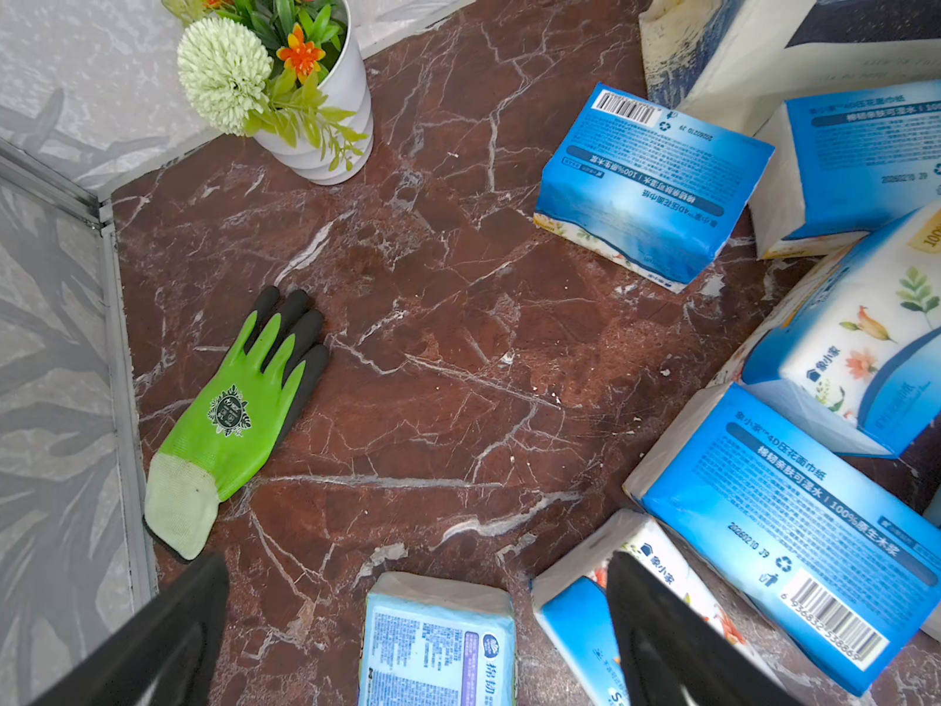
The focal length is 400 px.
Relative to the green work glove, is the camera's pointing error a rightward one? Yes.
Which side of the pale-blue plastic-wrapped tissue pack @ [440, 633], left or right from the camera's view, is nearer to the green work glove for a hand to reach in? Left.
